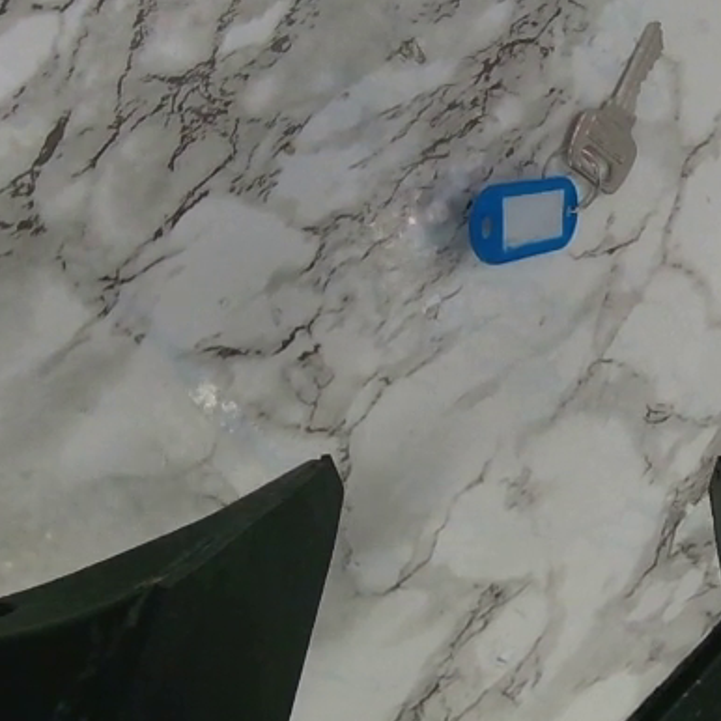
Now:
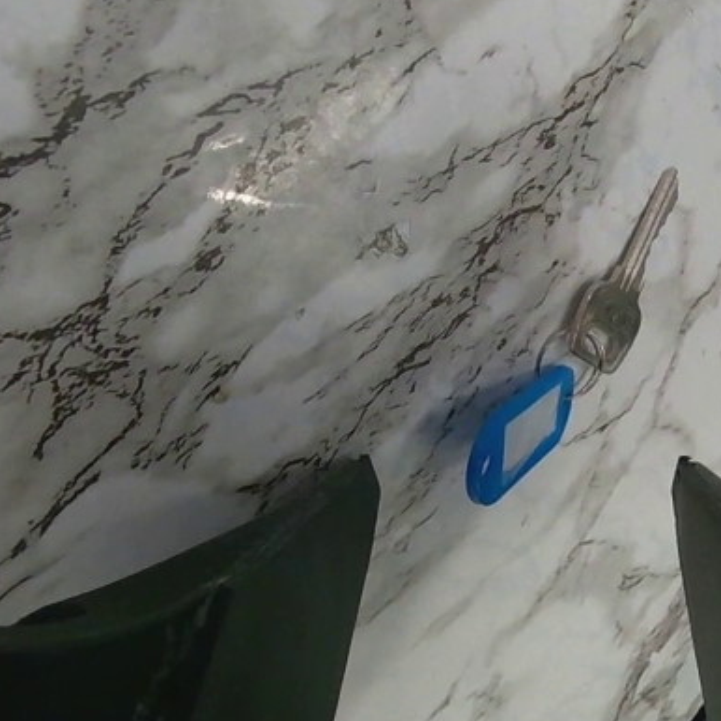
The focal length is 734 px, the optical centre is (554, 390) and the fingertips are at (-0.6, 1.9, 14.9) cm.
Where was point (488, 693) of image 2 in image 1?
[520, 485]
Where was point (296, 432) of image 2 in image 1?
[344, 191]
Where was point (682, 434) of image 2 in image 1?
[695, 277]
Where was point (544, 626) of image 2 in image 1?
[570, 434]
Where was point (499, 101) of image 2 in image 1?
out of view
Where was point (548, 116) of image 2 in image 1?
out of view
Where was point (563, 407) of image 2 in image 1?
[570, 219]
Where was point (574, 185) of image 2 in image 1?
[564, 26]
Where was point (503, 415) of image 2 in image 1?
[501, 190]
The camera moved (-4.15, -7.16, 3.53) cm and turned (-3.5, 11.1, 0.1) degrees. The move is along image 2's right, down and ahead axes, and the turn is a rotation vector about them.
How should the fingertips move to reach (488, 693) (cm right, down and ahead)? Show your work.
In image 1: (520, 485)
Lens distortion: small
With the camera's turn undone = (520, 485) rotated by (3.5, -11.1, -0.1) degrees = (375, 442)
Parallax in y = 442 - 693 = -251 px
Pixels from centre = 442 - 390 = 52 px
Depth = (focal length × move down - pixels from centre × move ahead) / parallax = (734 × (-7.16) - 52 × 3.53) / (-251) = (-5255.44 - 183.56) / (-251) = -5439 / (-251) = 21.7 cm
Right of the camera = (x - centre x) × depth / focal length = (488 - 554) × 21.7 / 734 = -2.0 cm
Down from the camera = (y - centre y) × depth / focal length = (693 - 390) × 21.7 / 734 = 9.0 cm
Offset = (right, down, depth) - fingertips = (-2.0, 9.0, 21.7) - (-0.6, 1.9, 14.9) = (-1.4, 7.1, 6.8) cm
Would closing now pinch that exact spot? no
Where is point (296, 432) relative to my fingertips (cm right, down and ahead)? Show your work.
In image 1: (344, 191)
Lens distortion: small
With the camera's turn undone = (344, 191) rotated by (3.5, -11.1, -0.1) degrees = (172, 124)
Parallax in y = 124 - 432 = -308 px
Pixels from centre = 124 - 390 = -266 px
Depth = (focal length × move down - pixels from centre × move ahead) / parallax = (734 × (-7.16) - (-266) × 3.53) / (-308) = (-5255.44 - (-938.98)) / (-308) = -4316.46 / (-308) = 14.0 cm
Right of the camera = (x - centre x) × depth / focal length = (296 - 554) × 14.0 / 734 = -4.9 cm
Down from the camera = (y - centre y) × depth / focal length = (432 - 390) × 14.0 / 734 = 0.8 cm
Offset = (right, down, depth) - fingertips = (-4.9, 0.8, 14.0) - (-0.6, 1.9, 14.9) = (-4.3, -1.1, -0.9) cm
Would closing now pinch that exact spot? maybe
